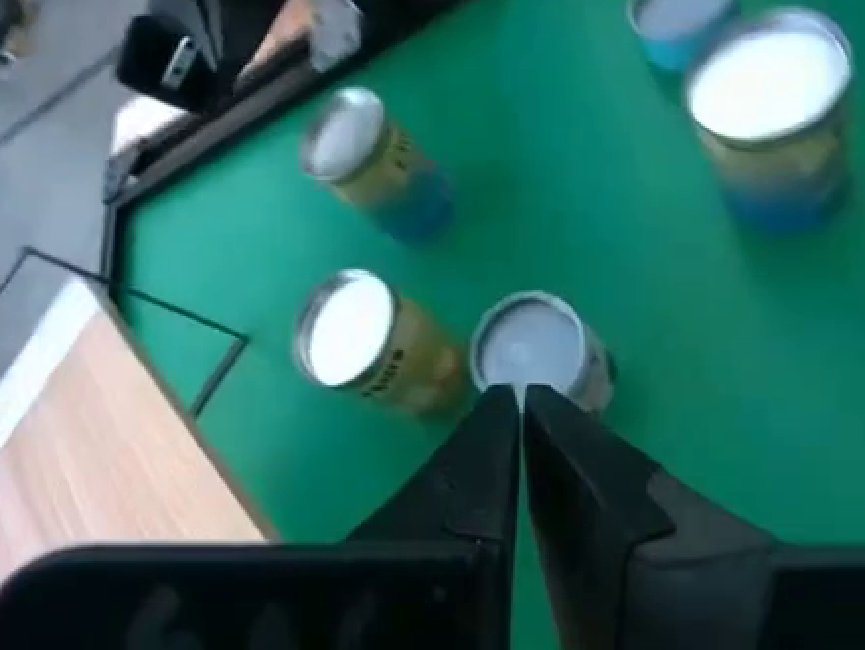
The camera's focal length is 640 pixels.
Measured end to end, the silver-topped can at column 769, row 80 is approximately 4.2 inches.
